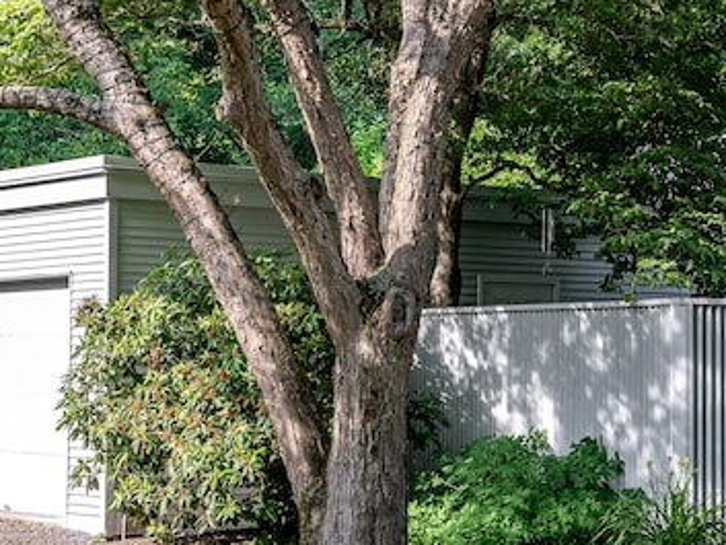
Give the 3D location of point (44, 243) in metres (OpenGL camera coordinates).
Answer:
(-3.19, 0.29, -16.41)

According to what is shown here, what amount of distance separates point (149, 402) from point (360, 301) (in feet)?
17.3

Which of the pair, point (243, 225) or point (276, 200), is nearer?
point (276, 200)

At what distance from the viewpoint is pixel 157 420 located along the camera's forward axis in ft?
46.3

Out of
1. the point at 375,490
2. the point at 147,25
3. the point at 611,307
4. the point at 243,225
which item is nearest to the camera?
the point at 375,490

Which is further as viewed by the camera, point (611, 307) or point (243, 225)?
point (243, 225)

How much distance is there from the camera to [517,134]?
58.9ft

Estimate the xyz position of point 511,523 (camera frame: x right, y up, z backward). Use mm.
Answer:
(1179, -2001, -12752)

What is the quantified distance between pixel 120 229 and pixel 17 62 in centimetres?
425

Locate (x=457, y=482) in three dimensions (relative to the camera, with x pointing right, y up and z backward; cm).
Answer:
(82, -182, -1387)

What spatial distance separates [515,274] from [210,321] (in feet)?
18.2

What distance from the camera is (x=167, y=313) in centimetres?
1430

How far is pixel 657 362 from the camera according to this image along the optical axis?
12.7m

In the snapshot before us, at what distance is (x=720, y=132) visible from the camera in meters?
17.3

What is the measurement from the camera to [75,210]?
16.0m

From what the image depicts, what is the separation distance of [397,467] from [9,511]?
881 cm

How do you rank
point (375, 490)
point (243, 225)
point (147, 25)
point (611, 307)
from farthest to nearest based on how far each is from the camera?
point (147, 25) > point (243, 225) > point (611, 307) > point (375, 490)

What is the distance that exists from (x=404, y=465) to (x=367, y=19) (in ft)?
32.8

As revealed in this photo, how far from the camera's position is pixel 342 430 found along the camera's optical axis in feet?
31.0

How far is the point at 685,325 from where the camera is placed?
1251 centimetres

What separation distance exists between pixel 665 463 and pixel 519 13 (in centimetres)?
625

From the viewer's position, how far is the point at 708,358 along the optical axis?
41.0 ft

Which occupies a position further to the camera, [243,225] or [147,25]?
[147,25]
